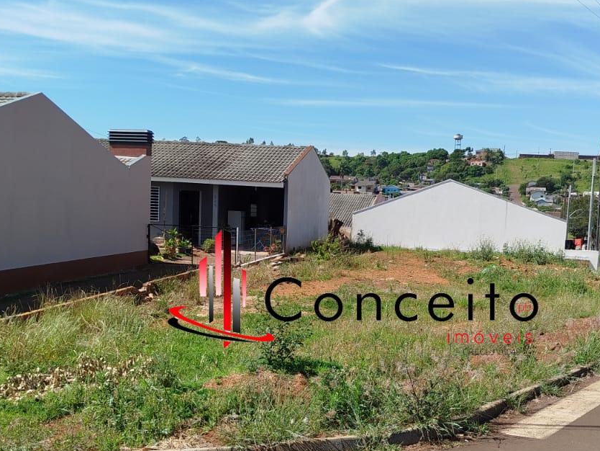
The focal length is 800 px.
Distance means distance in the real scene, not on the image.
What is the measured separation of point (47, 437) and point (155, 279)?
576 inches

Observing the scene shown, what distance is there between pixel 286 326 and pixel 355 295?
10.4 meters

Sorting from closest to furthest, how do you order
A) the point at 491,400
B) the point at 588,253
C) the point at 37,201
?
the point at 491,400 → the point at 37,201 → the point at 588,253

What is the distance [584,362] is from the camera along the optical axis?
435 inches

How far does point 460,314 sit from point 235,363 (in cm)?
790

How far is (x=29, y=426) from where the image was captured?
24.4ft

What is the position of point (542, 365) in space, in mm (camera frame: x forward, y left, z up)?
(10212, -3180, -1829)

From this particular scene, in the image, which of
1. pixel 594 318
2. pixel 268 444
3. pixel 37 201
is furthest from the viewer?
pixel 37 201

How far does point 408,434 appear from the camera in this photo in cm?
756

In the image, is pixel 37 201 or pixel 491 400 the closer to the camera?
pixel 491 400

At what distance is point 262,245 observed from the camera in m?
33.0

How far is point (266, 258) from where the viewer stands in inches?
1183

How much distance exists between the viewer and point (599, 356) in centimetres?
1131

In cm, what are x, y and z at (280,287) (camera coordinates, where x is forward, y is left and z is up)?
(2215, 53, -173)

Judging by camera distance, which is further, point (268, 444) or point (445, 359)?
point (445, 359)

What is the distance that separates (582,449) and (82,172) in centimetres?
1866

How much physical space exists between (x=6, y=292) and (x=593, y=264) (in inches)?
1218

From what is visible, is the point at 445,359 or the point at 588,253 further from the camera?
the point at 588,253

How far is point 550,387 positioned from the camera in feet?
31.7

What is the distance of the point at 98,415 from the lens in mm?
7650

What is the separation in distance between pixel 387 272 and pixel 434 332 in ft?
49.7

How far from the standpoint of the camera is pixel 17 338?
10631 mm

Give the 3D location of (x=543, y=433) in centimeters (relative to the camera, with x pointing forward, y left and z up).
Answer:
(794, -250, -212)
